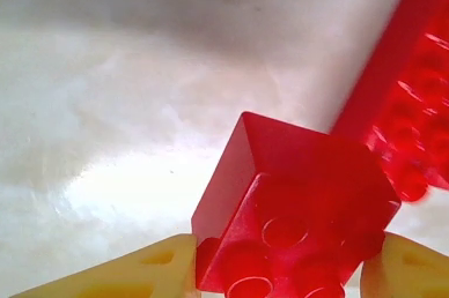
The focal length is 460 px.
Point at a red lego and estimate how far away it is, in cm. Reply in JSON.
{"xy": [297, 205], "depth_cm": 8.0}
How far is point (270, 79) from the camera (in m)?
0.14
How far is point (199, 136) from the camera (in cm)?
13.9
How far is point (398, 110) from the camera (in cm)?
13.1
